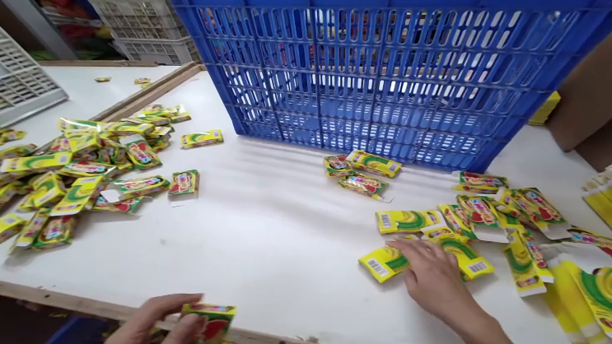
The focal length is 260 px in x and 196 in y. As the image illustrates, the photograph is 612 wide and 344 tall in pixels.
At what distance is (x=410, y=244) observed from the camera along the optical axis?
364 millimetres

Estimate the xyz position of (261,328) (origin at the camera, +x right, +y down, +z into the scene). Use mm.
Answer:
(-64, 300, 364)

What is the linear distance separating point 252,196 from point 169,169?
264 millimetres

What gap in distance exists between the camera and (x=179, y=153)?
0.73m

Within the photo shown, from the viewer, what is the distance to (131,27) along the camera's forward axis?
1.89 metres

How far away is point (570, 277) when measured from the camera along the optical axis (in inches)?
12.89

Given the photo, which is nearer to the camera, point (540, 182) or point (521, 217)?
point (521, 217)

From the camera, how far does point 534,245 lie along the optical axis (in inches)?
14.89

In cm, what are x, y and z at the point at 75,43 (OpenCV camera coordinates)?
(-209.8, -154.2, 257.0)

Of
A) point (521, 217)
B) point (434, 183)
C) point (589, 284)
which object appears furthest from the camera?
point (434, 183)

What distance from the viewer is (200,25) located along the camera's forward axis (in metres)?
0.52

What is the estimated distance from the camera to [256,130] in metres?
0.73

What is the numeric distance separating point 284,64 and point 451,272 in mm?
534

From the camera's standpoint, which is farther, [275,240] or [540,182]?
[540,182]

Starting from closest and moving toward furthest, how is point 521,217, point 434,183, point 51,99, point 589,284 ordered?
point 589,284 → point 521,217 → point 434,183 → point 51,99

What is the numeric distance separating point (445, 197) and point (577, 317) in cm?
28.6

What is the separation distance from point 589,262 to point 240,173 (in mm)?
648

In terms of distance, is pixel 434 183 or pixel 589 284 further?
pixel 434 183

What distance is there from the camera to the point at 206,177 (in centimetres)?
63.5

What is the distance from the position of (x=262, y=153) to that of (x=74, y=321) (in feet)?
2.25

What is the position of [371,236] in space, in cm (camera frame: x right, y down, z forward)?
(11.7, 15.4, 45.7)

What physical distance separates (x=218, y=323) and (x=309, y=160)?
0.47 metres

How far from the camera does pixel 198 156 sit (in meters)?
0.71
